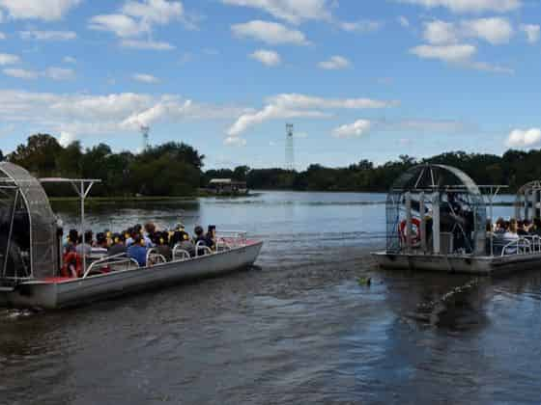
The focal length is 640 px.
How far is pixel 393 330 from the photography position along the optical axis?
47.9 feet

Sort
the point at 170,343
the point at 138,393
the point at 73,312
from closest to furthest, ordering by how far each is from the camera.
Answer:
1. the point at 138,393
2. the point at 170,343
3. the point at 73,312

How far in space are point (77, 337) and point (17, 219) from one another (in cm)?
355

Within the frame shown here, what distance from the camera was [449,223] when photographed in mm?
22141

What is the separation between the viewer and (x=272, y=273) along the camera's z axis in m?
23.3

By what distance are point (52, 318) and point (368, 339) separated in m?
7.36

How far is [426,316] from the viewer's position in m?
16.1

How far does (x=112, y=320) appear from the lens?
1516cm

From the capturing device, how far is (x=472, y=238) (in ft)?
74.0

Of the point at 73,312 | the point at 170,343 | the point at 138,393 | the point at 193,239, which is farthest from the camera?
the point at 193,239

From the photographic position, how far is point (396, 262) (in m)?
22.8

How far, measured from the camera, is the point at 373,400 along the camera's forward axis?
10.1 metres

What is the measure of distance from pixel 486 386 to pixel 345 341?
3417 mm

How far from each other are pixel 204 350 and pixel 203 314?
328 centimetres

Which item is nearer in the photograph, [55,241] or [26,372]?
[26,372]

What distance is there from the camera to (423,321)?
15594 mm

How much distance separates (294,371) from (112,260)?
839 centimetres

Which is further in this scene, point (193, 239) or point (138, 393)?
point (193, 239)

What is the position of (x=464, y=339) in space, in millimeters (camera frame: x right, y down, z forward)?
(4209, 2992, 13851)

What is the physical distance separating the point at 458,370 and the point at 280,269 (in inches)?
515

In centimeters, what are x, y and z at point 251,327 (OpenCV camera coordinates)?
(-44, 290, 1479)

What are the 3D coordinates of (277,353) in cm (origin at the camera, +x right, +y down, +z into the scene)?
(14, 300, 1262)
